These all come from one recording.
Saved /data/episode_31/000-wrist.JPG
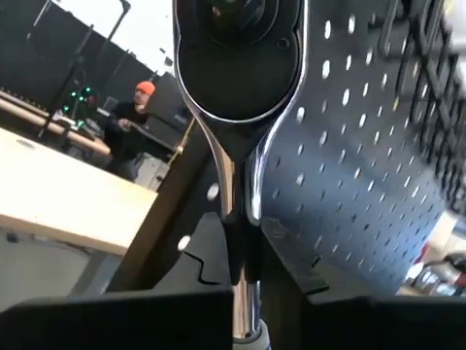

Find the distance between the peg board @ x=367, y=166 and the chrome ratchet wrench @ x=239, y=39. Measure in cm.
~15.9 cm
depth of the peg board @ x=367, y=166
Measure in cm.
~21.2 cm
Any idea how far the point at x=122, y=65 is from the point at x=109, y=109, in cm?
~34.0 cm
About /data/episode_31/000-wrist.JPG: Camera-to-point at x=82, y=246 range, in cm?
~66.9 cm
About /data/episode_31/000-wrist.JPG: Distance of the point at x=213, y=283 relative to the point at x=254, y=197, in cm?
~3.7 cm
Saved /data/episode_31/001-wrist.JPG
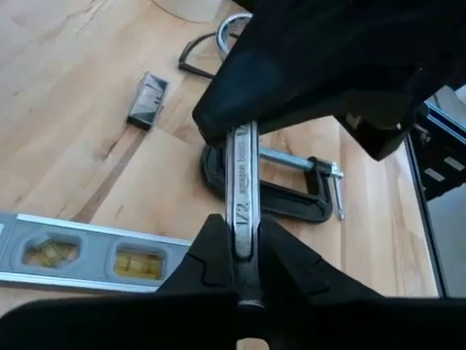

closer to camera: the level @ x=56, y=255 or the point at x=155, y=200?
the level @ x=56, y=255
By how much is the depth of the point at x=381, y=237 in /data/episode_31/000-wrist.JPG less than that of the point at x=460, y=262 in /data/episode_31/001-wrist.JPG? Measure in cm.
170.5 cm
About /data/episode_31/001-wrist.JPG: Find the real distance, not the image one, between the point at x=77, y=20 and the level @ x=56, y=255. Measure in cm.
~26.1 cm
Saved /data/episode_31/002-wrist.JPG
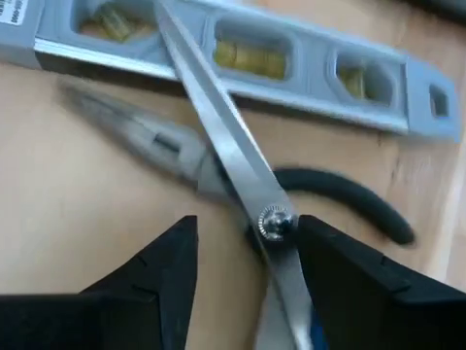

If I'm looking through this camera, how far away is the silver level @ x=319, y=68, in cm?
~13.7 cm
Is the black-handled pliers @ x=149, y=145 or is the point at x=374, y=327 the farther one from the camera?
the black-handled pliers @ x=149, y=145
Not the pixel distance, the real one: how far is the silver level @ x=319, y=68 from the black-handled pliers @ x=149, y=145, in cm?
~8.0 cm
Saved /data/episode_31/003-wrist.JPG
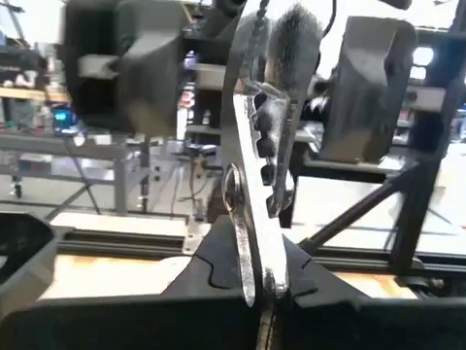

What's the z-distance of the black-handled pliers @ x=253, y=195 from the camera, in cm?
~7.5 cm
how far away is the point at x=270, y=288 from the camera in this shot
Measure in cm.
~6.5 cm
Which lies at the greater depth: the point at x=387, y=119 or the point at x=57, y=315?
the point at x=387, y=119
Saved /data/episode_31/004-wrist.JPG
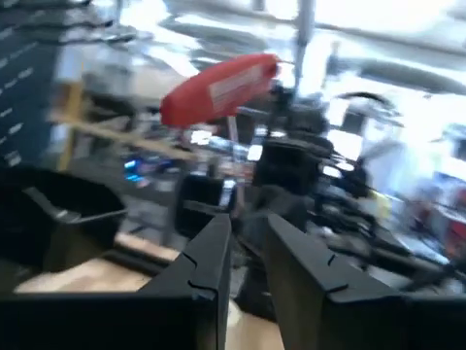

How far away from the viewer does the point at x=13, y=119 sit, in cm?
~28.9 cm
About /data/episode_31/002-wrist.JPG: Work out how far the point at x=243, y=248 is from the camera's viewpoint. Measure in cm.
~12.5 cm
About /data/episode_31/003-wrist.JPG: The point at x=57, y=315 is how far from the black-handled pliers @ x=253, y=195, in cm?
~4.9 cm
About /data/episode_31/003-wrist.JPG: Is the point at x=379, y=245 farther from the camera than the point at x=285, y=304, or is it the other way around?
the point at x=379, y=245
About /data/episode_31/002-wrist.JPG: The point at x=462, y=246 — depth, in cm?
~16.1 cm
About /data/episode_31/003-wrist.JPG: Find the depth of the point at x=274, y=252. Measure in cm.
~7.1 cm
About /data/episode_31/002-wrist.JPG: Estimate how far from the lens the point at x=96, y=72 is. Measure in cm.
~11.6 cm
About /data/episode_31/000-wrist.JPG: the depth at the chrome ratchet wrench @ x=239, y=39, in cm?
~8.3 cm
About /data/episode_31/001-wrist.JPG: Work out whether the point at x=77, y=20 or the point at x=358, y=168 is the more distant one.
the point at x=358, y=168
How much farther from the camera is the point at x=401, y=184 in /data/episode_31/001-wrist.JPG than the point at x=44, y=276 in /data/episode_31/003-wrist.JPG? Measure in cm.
22.7 cm
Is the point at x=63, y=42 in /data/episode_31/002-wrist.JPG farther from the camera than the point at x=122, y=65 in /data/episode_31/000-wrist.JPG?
no
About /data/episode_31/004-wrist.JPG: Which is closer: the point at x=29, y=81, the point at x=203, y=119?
the point at x=203, y=119
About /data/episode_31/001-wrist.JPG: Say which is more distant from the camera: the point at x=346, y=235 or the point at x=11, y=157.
the point at x=346, y=235
